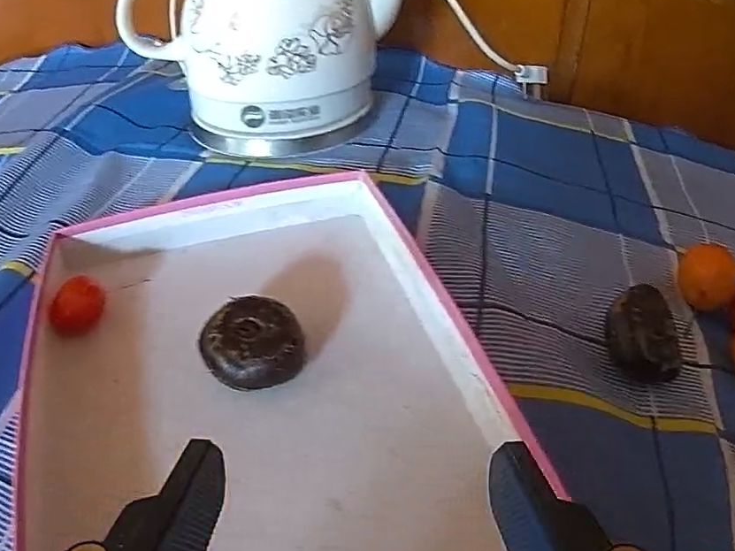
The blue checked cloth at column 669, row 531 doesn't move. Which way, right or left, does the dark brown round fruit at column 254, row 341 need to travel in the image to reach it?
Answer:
right
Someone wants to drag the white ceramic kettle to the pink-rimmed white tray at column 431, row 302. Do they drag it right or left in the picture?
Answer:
right
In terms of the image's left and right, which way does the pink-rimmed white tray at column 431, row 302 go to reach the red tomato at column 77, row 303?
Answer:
left
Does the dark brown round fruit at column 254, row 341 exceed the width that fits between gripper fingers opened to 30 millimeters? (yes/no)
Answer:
yes
